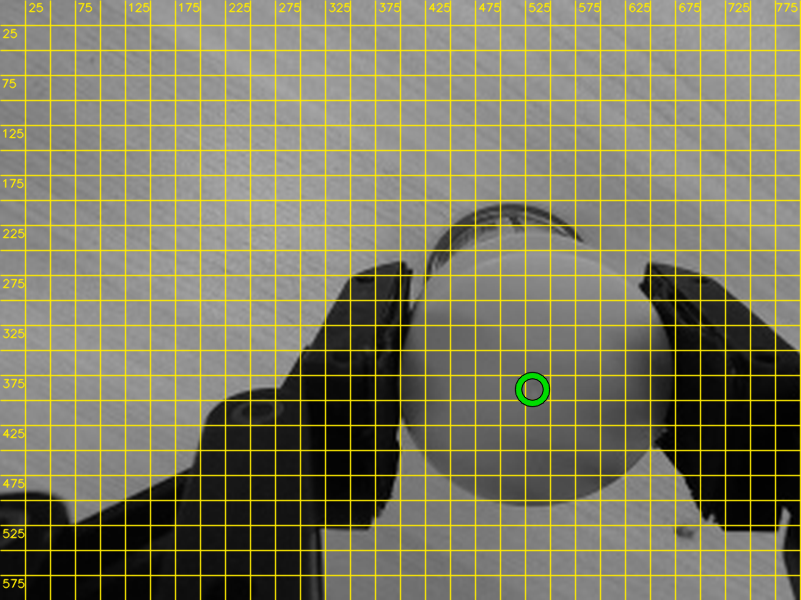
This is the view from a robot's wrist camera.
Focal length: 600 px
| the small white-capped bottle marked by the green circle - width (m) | 0.037 |
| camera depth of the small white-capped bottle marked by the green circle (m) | 0.080 |
